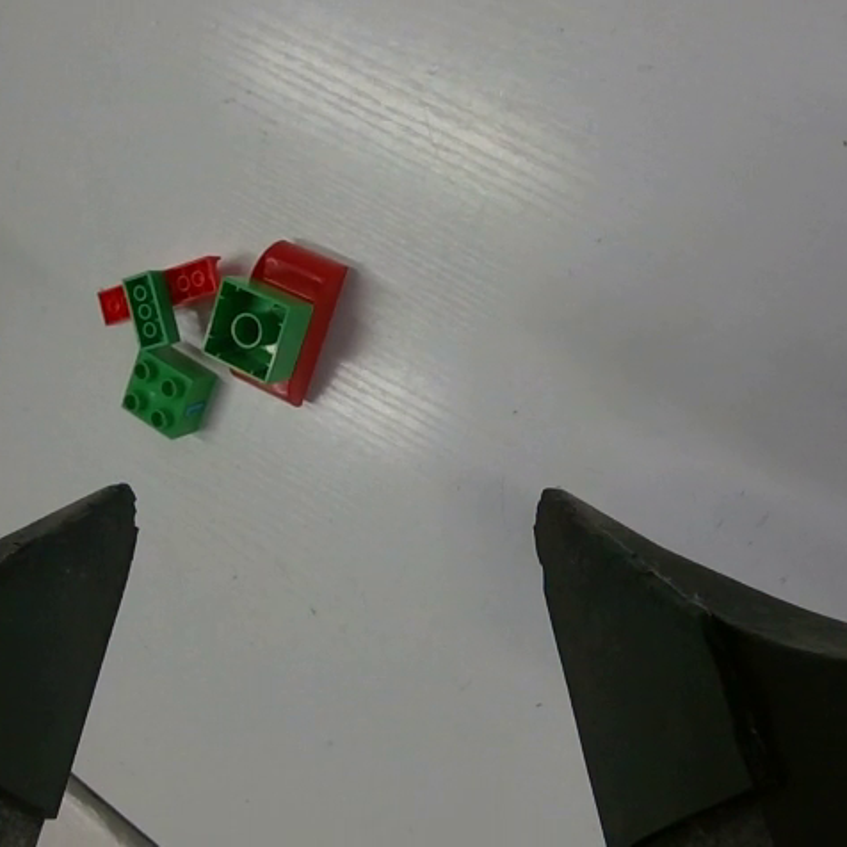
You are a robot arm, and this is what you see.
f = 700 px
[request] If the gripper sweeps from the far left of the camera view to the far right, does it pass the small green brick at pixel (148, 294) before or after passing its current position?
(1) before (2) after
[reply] (1) before
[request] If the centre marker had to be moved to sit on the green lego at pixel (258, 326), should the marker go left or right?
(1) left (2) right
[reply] (1) left
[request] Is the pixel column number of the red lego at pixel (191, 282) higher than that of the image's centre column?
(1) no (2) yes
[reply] (1) no
